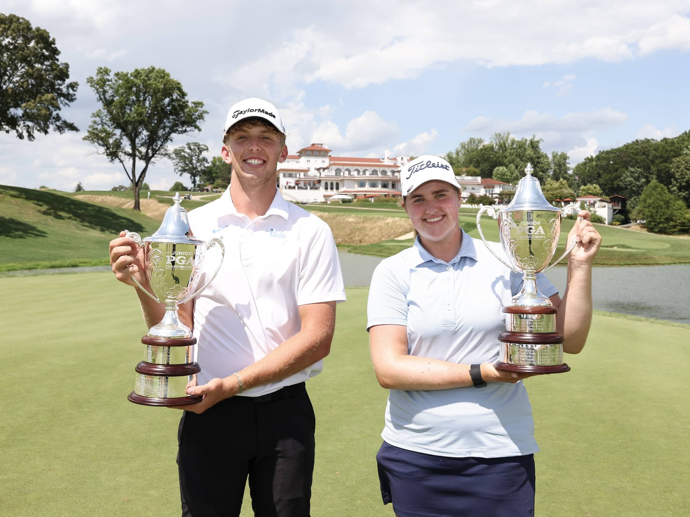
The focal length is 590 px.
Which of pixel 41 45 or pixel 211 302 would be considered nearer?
pixel 211 302

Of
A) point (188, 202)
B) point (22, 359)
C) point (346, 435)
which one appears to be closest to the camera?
point (346, 435)

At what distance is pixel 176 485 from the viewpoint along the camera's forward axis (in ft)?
10.9

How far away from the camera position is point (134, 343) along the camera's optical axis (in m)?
6.80

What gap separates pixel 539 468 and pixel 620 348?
12.7ft

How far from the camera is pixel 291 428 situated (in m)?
2.31

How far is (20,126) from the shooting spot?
31.0 meters

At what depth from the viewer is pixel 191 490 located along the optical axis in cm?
226

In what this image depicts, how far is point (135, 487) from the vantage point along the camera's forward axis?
10.6 ft

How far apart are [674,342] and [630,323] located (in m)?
1.54

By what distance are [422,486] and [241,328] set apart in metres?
0.88

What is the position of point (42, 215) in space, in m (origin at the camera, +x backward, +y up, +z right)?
(-31.67, 2.29, -16.17)

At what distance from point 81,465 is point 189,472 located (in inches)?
64.4

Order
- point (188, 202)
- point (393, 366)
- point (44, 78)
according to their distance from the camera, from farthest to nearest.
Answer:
1. point (188, 202)
2. point (44, 78)
3. point (393, 366)

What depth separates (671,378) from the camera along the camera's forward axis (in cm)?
556

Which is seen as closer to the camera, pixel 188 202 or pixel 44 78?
pixel 44 78

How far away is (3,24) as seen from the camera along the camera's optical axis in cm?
3007

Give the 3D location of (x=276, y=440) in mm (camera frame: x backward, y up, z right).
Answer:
(-2287, -703, -266)

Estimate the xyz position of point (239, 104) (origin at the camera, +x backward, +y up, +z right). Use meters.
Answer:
(-2.42, 0.63, -0.43)

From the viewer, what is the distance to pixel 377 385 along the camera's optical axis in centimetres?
516

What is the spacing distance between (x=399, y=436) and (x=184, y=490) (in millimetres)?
859

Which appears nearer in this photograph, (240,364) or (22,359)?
(240,364)

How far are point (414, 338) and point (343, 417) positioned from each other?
239 cm
